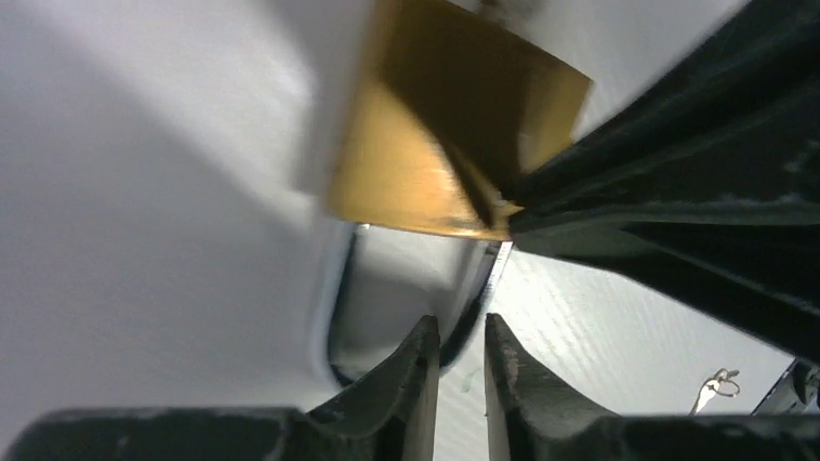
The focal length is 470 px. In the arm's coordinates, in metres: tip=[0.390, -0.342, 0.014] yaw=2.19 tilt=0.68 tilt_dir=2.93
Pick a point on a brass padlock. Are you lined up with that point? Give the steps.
Brass padlock: pixel (470, 100)
Going straight down, the gripper lands at: (451, 312)
Error right in the image ≈ -0.004 m
Error up in the image ≈ 0.068 m
Image right, in the arm's axes = (cos(yaw), sin(yaw)) = (cos(2.19), sin(2.19)) = (-0.580, 0.814)
Image up, in the arm's axes = (-sin(yaw), cos(yaw)) = (-0.814, -0.580)
Move = error right × image right + error up × image up = -0.004 × (-0.580, 0.814) + 0.068 × (-0.814, -0.580) = (-0.053, -0.043) m
Goal = tip + move = (0.390, -0.342) + (-0.053, -0.043) = (0.337, -0.385) m
Length of the move = √((-0.053)² + (-0.043)²) = 0.068 m
Lined up (within 0.02 m)? 0.068 ≥ 0.02, so no
